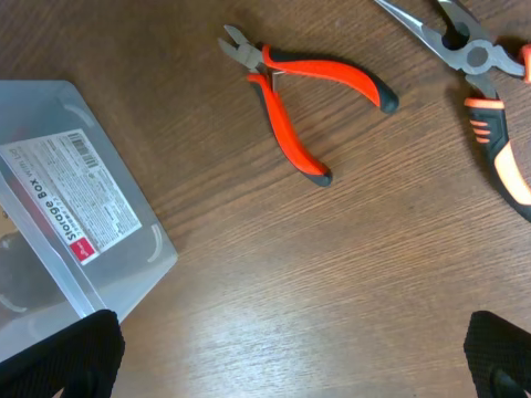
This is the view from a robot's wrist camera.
How far the fingers are from the container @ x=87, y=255?
Options: 11.5 centimeters | 5.0 centimeters | 17.3 centimeters | 7.6 centimeters
17.3 centimeters
Tell the distance of the fingers tips to the white label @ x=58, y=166.
Options: 37.7 centimeters | 20.4 centimeters
20.4 centimeters
